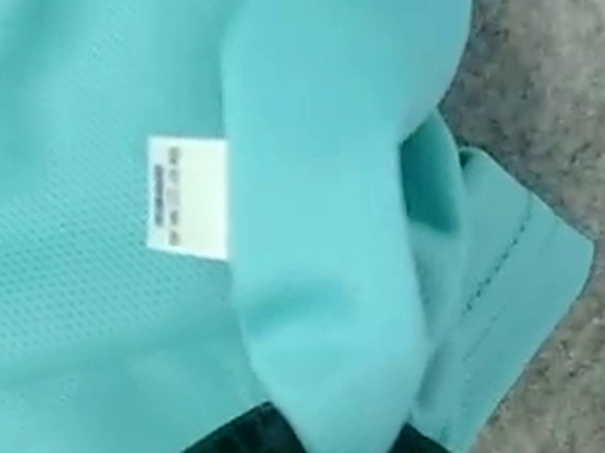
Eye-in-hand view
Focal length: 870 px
Measured from the camera, the surface at (459, 81) is 6.0 inches away.
A straight line from the white tag located at (187, 193) to the surface at (291, 309) would be 1.1 inches long.
In camera coordinates, the white tag located at (187, 193) has a depth of 5.3 inches.
